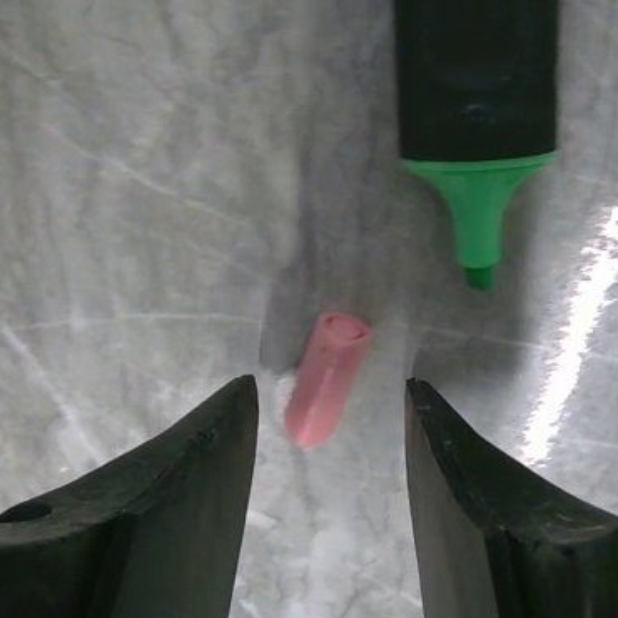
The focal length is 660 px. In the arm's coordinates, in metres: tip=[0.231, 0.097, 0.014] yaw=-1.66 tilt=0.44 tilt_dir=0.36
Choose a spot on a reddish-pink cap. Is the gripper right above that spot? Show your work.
Reddish-pink cap: pixel (336, 349)
Spot straight below the gripper: (328, 398)
Offset right in the image ≈ 0.002 m
Offset up in the image ≈ 0.013 m
Image right, in the arm's axes = (cos(yaw), sin(yaw)) = (cos(-1.66), sin(-1.66)) = (-0.089, -0.996)
Image up, in the arm's axes = (-sin(yaw), cos(yaw)) = (0.996, -0.089)
Move = offset right * image right + offset up * image up = 0.002 * (-0.089, -0.996) + 0.013 * (0.996, -0.089) = (0.013, -0.003) m
Target = tip + move = (0.231, 0.097) + (0.013, -0.003) = (0.244, 0.094) m
Length of the move = sqrt(0.013^2 + (-0.003)^2) = 0.013 m
Lined up (within 0.02 m)? 0.013 < 0.02, so yes
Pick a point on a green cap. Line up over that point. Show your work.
Green cap: pixel (475, 187)
Spot straight below the gripper: (328, 398)
Offset right in the image ≈ 0.028 m
Offset up in the image ≈ 0.053 m
Image right, in the arm's axes = (cos(yaw), sin(yaw)) = (cos(-1.66), sin(-1.66)) = (-0.089, -0.996)
Image up, in the arm's axes = (-sin(yaw), cos(yaw)) = (0.996, -0.089)
Move = offset right * image right + offset up * image up = 0.028 * (-0.089, -0.996) + 0.053 * (0.996, -0.089) = (0.050, -0.033) m
Target = tip + move = (0.231, 0.097) + (0.050, -0.033) = (0.281, 0.064) m
Length of the move = sqrt(0.050^2 + (-0.033)^2) = 0.060 m
Lined up already (within 0.02 m)? 0.060 >= 0.02, so no
